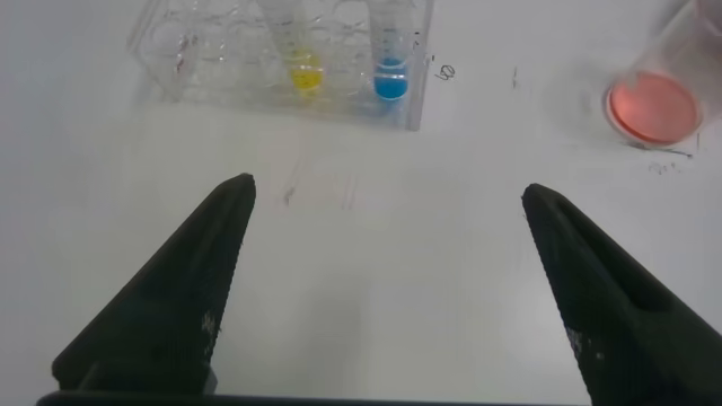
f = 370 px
**Question:** How far away does the blue-liquid tube at (390, 56) sit from the point where this was shot?
**Answer:** 269mm

**Question:** how far away is the surface at (624, 38) from the camera in this shot
**Answer:** 346mm

**Question:** What's the spatial distance between the surface at (624, 38) and the blue-liquid tube at (390, 56)?
**Answer:** 248mm

**Question:** Am I right that the surface at (175, 245) is closer to the camera than the surface at (464, 86), or not?
**Answer:** yes

**Question:** Estimate the distance from the camera to the surface at (302, 61).
**Answer:** 290mm

**Question:** Estimate the real-world distance between the surface at (357, 26) and the surface at (302, 61).
**Answer:** 109mm

